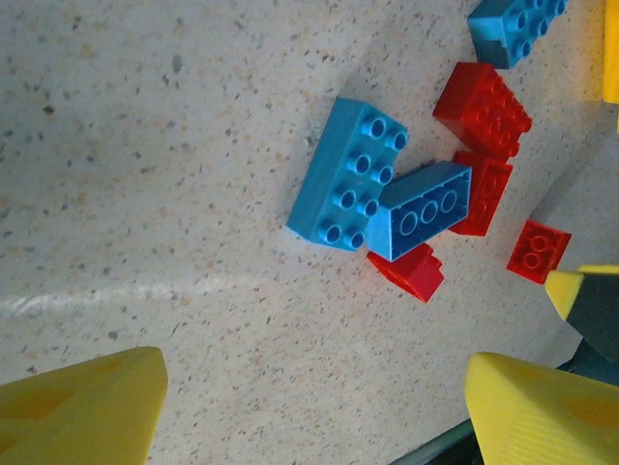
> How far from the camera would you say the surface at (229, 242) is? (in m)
Depth: 0.163 meters.
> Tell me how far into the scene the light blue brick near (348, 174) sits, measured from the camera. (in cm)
About 16.2 centimeters.
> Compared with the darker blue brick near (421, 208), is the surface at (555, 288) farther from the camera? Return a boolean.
True
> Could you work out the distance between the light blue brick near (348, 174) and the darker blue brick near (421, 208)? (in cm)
roughly 5.5 centimeters
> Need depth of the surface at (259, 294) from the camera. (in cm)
Somewhere near 18.4 centimeters.
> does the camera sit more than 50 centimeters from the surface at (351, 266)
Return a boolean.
False
